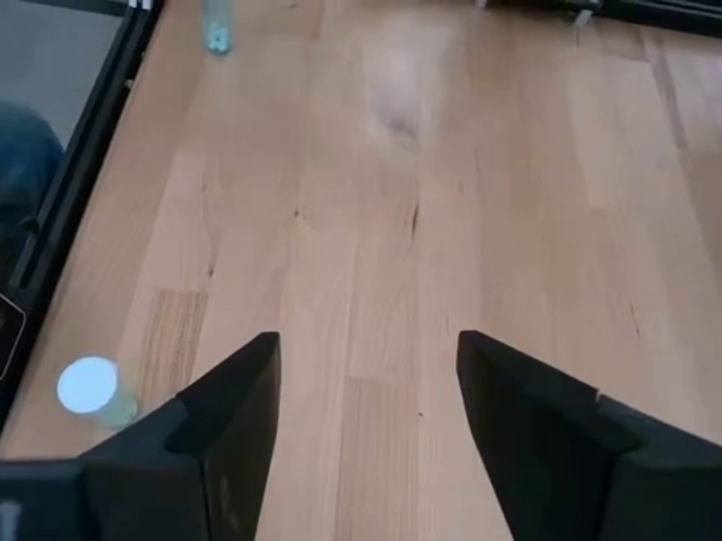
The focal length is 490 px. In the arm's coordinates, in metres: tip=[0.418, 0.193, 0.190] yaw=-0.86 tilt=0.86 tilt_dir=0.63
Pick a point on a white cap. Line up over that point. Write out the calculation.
White cap: at (89, 376)
Going straight down, the gripper lands at: (312, 462)
Gap right in the image ≈ -0.113 m
Gap up in the image ≈ 0.030 m
Image right, in the arm's axes = (cos(yaw), sin(yaw)) = (cos(-0.86), sin(-0.86)) = (0.652, -0.758)
Image up, in the arm's axes = (-sin(yaw), cos(yaw)) = (0.758, 0.652)
Move = gap right × image right + gap up × image up = -0.113 × (0.652, -0.758) + 0.030 × (0.758, 0.652) = (-0.051, 0.105) m
Goal = tip + move = (0.418, 0.193) + (-0.051, 0.105) = (0.367, 0.298) m
Distance to move = √((-0.051)² + 0.105²) = 0.117 m
Lined up before moving (within 0.02 m)? 0.117 ≥ 0.02, so no
